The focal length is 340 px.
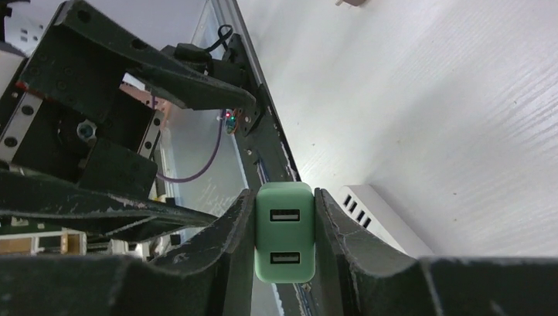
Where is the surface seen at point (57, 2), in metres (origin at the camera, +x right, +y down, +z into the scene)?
(-0.450, -0.316, 0.687)

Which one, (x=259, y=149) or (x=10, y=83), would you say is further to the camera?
(x=259, y=149)

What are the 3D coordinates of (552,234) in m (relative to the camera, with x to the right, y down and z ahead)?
(0.174, 0.049, 0.206)

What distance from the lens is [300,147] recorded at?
0.441 m

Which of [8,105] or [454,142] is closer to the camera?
[8,105]

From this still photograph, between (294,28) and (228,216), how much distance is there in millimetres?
408

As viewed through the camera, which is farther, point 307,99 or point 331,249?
point 307,99

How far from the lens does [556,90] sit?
20.7 cm

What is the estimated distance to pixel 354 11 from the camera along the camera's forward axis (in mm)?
365

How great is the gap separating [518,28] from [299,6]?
0.961 feet

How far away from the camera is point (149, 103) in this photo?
0.281 metres

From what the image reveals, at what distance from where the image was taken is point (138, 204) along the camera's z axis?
0.189 metres

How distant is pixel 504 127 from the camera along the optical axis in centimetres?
23.2

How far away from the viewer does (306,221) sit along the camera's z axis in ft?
0.455

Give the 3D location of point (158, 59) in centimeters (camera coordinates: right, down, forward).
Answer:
(-7.7, -6.3, 21.6)

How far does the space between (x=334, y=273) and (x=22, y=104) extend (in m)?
0.204

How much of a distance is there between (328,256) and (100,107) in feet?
0.637

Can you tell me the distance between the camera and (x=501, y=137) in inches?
9.19

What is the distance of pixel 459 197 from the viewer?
0.258 metres

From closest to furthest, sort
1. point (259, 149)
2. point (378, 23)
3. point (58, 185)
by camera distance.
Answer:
point (58, 185) < point (378, 23) < point (259, 149)

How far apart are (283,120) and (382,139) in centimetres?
18.3

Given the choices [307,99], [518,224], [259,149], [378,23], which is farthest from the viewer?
[259,149]

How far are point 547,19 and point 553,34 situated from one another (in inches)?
0.46
